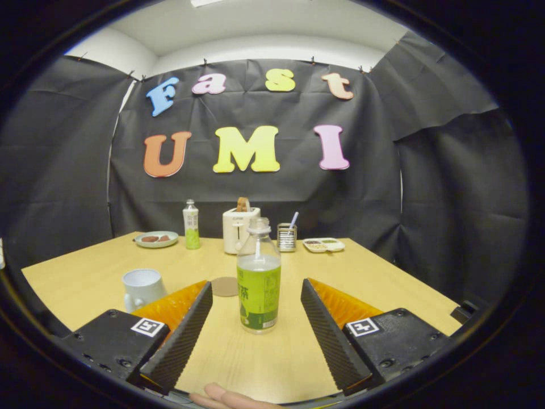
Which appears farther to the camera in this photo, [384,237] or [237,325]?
[384,237]

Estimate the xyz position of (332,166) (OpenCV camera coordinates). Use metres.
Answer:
(0.319, -0.232, 0.916)

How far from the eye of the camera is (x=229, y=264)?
0.521m

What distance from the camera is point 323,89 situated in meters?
0.923

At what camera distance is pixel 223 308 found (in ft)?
0.926

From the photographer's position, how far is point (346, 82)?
0.900 meters

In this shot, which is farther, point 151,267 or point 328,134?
point 328,134

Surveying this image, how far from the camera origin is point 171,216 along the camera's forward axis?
89.8cm

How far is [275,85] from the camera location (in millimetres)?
932

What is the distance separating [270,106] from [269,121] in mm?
129

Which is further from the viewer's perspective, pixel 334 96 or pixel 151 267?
pixel 334 96

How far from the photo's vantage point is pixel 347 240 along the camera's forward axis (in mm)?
773

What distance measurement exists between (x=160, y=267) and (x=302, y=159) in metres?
0.844

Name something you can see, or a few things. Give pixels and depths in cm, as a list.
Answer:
- small tray (324, 245): 67.5 cm
- wooden table (390, 284): 31.8 cm
- white cup (143, 287): 19.6 cm
- white toaster (240, 228): 60.3 cm
- round brown coaster (224, 286): 37.1 cm
- metal holder (286, 237): 67.0 cm

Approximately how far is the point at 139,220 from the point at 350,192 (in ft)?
4.033

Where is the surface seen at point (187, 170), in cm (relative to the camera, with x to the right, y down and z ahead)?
(-46.1, -21.6, 91.1)

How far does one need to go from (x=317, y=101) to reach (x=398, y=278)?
1.102m

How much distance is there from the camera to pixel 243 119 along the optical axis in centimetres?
94.0
